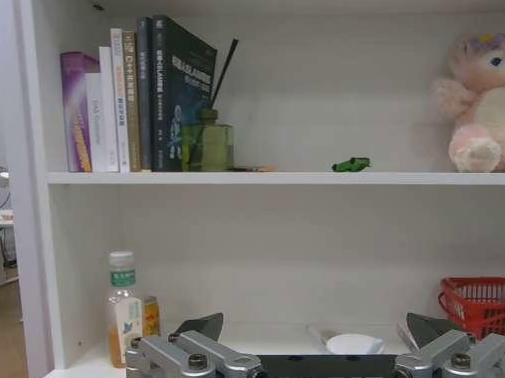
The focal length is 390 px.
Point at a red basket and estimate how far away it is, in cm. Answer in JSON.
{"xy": [484, 304], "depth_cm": 70.5}
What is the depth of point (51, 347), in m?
0.957
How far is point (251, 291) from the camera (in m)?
0.912
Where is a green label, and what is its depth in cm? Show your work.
Pixel: (119, 279)
Endpoints: (110, 280), (134, 277)
Size in the image = √((134 − 110)² + (280 − 277)²) = 24 px
True size ≈ 4.0 cm
Distance = focal length × true size ÷ size in the image = 390 × 4.0 ÷ 24 = 65.0 cm
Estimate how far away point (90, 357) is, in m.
0.746
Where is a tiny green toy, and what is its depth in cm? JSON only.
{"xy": [357, 164], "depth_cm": 74.8}
